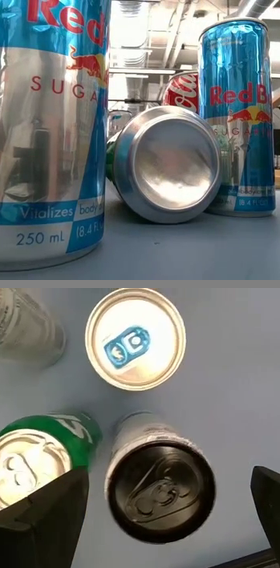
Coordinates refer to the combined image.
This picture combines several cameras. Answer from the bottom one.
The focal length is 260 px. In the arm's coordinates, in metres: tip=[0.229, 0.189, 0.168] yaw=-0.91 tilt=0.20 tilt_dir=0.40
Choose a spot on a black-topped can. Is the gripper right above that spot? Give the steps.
Black-topped can: pixel (160, 487)
Spot straight below the gripper: (167, 466)
Error right in the image ≈ -0.004 m
Error up in the image ≈ -0.011 m
Image right, in the arm's axes = (cos(yaw), sin(yaw)) = (cos(-0.91), sin(-0.91)) = (0.614, -0.790)
Image up, in the arm's axes = (-sin(yaw), cos(yaw)) = (0.790, 0.614)
Move = error right · image right + error up · image up = -0.004 · (0.614, -0.790) + (-0.011) · (0.790, 0.614) = (-0.011, -0.004) m
Target = tip + move = (0.229, 0.189) + (-0.011, -0.004) = (0.218, 0.185) m
Distance to move = √((-0.011)² + (-0.004)²) = 0.012 m
Lined up (within 0.02 m)? 0.012 < 0.02, so yes
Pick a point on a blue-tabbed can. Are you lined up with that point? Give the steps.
Blue-tabbed can: pixel (135, 337)
Spot straight below the gripper: (167, 466)
Error right in the image ≈ -0.016 m
Error up in the image ≈ 0.063 m
Image right, in the arm's axes = (cos(yaw), sin(yaw)) = (cos(-0.91), sin(-0.91)) = (0.614, -0.790)
Image up, in the arm's axes = (-sin(yaw), cos(yaw)) = (0.790, 0.614)
Move = error right · image right + error up · image up = -0.016 · (0.614, -0.790) + 0.063 · (0.790, 0.614) = (0.040, 0.051) m
Target = tip + move = (0.229, 0.189) + (0.040, 0.051) = (0.269, 0.240) m
Distance to move = √(0.040² + 0.051²) = 0.065 m
Lined up (within 0.02 m)? 0.065 ≥ 0.02, so no
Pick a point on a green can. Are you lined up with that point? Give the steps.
Green can: pixel (27, 468)
Spot straight below the gripper: (167, 466)
Error right in the image ≈ -0.077 m
Error up in the image ≈ -0.007 m
Image right, in the arm's axes = (cos(yaw), sin(yaw)) = (cos(-0.91), sin(-0.91)) = (0.614, -0.790)
Image up, in the arm's axes = (-sin(yaw), cos(yaw)) = (0.790, 0.614)
Move = error right · image right + error up · image up = -0.077 · (0.614, -0.790) + (-0.007) · (0.790, 0.614) = (-0.053, 0.057) m
Target = tip + move = (0.229, 0.189) + (-0.053, 0.057) = (0.176, 0.246) m
Distance to move = √((-0.053)² + 0.057²) = 0.078 m
Lined up (within 0.02 m)? 0.078 ≥ 0.02, so no
